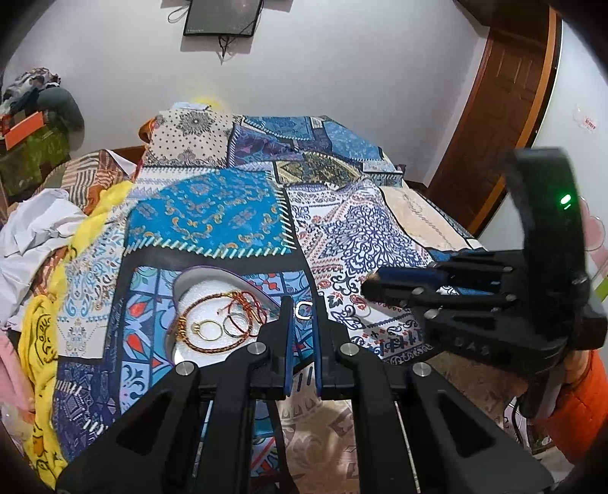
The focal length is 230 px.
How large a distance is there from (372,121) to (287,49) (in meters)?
0.831

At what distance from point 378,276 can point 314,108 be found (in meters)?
1.512

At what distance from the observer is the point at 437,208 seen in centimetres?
45.3

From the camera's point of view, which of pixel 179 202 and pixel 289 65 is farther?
pixel 289 65

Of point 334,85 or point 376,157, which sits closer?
point 376,157

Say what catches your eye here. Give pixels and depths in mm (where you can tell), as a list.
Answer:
- wooden door (502,114)
- purple heart-shaped jewelry box (213,275): 202 mm
- braided red-gold bracelet (207,342)
- small silver ring (303,310)

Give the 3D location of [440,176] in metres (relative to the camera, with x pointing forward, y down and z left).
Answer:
(1.903, -0.662, -1.301)

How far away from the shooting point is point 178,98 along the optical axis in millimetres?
1035

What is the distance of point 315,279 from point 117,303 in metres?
0.207

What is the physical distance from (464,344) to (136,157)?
3.383 feet

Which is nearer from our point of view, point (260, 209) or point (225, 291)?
point (225, 291)

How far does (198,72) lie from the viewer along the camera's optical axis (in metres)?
0.970

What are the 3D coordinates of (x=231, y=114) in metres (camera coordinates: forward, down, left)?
(0.621, -0.405, 0.227)

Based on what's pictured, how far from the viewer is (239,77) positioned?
107.9 centimetres

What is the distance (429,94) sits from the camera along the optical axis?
1.434m

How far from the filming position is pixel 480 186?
4.638 feet

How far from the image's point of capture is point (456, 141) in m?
1.648

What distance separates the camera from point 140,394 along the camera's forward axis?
120 millimetres
